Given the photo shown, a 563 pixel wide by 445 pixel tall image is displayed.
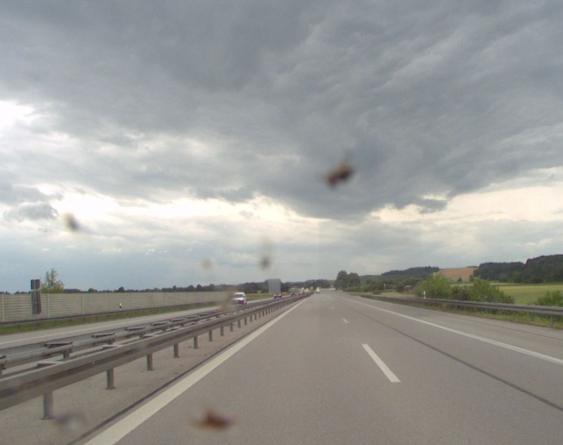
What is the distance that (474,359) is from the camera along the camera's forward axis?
10527mm

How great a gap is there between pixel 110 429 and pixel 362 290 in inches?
881

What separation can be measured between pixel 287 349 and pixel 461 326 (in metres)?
9.13

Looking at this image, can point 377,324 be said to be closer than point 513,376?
No

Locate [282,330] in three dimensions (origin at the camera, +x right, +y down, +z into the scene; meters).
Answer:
(0.07, 4.06, 19.41)

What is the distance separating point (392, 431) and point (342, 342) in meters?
9.26

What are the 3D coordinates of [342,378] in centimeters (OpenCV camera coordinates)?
(106, 263, 861)

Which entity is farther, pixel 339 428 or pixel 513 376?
pixel 513 376

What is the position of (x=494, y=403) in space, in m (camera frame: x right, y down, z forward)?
(2.78, 2.30, 6.41)

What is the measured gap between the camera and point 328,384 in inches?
316

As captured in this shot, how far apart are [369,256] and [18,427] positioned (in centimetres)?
2266

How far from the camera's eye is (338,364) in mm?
10127

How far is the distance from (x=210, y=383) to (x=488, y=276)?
1245 inches

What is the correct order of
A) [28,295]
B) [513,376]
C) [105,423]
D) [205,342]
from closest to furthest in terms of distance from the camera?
[105,423] → [513,376] → [205,342] → [28,295]

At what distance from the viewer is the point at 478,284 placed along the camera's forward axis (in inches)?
1356

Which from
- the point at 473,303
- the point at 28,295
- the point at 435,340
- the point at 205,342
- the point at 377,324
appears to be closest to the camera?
the point at 435,340

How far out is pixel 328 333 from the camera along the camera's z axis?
17.7 m

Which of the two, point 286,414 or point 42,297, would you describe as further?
point 42,297

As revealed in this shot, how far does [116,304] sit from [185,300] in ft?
74.5

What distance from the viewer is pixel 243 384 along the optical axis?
832 centimetres

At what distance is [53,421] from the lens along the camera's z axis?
6.19m

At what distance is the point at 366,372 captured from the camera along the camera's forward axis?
9188 millimetres

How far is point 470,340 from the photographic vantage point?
14190 millimetres
